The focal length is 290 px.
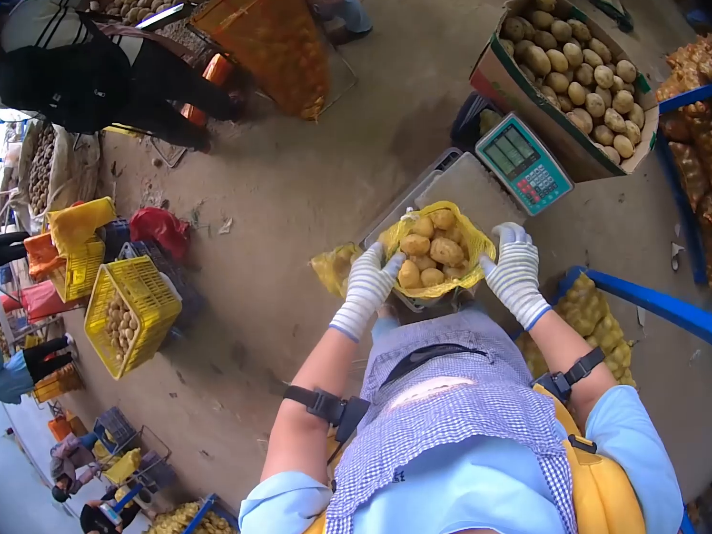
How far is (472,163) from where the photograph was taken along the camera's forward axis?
2.108ft

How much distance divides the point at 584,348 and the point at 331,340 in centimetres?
38.0

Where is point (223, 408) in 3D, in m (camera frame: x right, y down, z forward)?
(-0.828, 0.876, 1.528)

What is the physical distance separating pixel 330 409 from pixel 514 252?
34.0cm

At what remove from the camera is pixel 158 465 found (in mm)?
1655

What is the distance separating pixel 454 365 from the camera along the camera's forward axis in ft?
1.340

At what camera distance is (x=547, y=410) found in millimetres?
200

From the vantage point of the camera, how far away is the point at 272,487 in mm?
206

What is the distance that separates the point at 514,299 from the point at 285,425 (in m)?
0.359

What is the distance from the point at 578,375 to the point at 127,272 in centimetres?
145.9

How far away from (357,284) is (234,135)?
3.953ft

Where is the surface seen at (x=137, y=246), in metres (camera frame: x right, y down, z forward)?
(-1.148, -0.121, 1.217)

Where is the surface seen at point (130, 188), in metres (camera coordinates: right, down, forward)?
(-1.452, -0.525, 1.420)

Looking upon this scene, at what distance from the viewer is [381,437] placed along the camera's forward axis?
0.238 m

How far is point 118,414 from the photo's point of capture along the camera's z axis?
1724mm

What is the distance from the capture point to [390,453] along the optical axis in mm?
210

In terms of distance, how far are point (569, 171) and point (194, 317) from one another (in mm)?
1721

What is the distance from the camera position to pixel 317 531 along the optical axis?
6.33 inches
